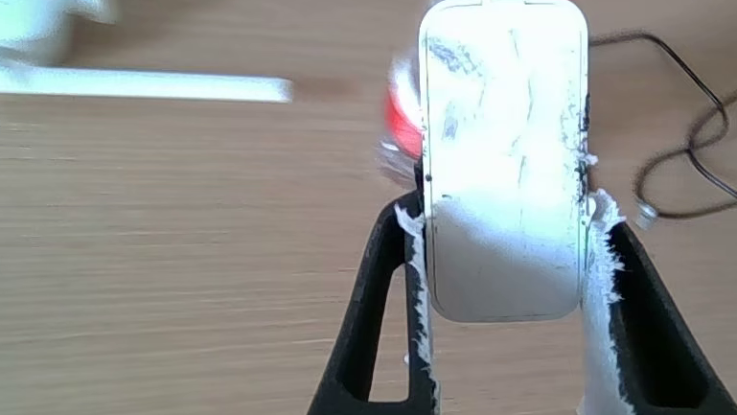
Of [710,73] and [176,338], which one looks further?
[710,73]

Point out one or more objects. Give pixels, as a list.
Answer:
- adapter (502, 149)

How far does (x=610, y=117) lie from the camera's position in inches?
19.74

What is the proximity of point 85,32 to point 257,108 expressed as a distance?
5.00 inches

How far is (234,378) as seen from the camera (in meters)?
0.399

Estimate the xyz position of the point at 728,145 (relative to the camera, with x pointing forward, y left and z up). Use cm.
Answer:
(51.2, -31.4, 5.5)

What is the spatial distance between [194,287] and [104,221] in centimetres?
7.1

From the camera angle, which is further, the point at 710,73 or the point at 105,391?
the point at 710,73

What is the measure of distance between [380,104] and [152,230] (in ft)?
0.602

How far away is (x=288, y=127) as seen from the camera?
463 mm

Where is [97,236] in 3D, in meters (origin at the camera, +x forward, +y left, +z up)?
(0.419, 0.170, -0.019)

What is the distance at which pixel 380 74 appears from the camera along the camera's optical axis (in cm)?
48.8

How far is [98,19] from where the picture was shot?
47.2cm

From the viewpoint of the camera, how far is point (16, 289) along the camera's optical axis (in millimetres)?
402

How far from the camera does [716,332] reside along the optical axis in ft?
1.477

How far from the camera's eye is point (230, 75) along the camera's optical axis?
18.55 inches

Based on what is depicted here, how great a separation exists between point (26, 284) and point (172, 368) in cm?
10.2
